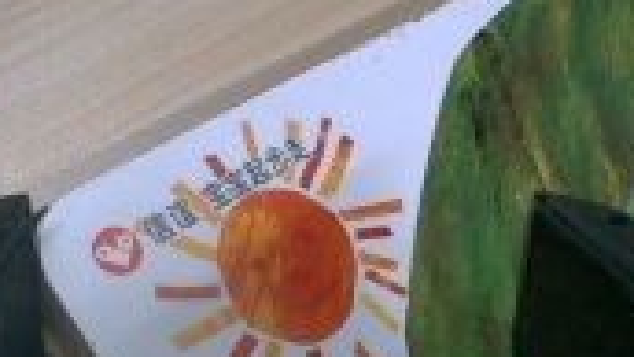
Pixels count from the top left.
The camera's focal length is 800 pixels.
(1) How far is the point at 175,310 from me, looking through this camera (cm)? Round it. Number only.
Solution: 9
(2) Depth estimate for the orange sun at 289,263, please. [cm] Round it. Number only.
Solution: 10
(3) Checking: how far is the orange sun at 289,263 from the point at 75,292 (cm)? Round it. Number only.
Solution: 3
